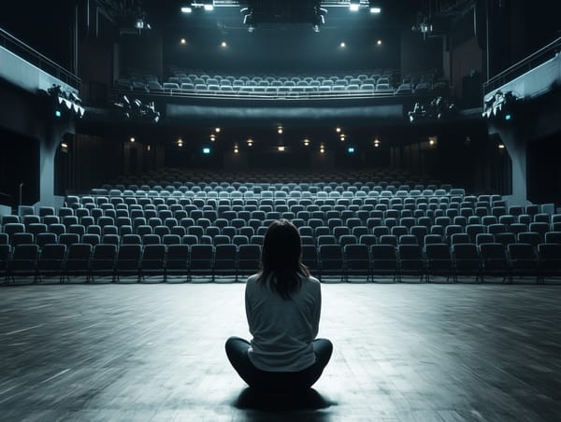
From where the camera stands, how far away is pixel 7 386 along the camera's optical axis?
2.57 m

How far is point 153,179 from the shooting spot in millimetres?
18484

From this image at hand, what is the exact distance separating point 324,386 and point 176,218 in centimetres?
901

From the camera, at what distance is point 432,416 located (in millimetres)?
2113

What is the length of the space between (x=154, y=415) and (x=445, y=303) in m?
4.58

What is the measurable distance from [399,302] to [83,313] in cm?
370

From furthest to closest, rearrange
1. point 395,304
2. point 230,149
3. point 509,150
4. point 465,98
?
point 230,149, point 465,98, point 509,150, point 395,304

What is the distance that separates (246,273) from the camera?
30.9 ft

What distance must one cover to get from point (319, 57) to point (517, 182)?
1347cm

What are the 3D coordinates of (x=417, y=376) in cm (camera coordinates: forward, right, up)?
(276, 77, -93)

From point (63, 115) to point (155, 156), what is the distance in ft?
25.2

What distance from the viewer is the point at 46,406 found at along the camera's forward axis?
224cm

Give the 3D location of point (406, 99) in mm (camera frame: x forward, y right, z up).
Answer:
(17844, 4558, 4049)

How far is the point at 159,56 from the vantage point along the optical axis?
22016 millimetres

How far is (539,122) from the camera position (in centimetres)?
1267

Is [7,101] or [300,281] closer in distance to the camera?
[300,281]

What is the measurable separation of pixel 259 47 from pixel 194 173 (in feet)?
26.0

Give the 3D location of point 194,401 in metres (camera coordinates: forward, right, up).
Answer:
(2.32, -0.41, -0.90)

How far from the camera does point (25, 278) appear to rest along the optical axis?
9.76m

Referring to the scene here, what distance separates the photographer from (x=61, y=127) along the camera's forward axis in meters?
14.7

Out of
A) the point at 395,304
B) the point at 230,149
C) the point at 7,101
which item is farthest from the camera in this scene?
the point at 230,149

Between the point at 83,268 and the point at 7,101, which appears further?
the point at 7,101

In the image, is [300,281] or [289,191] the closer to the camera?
[300,281]
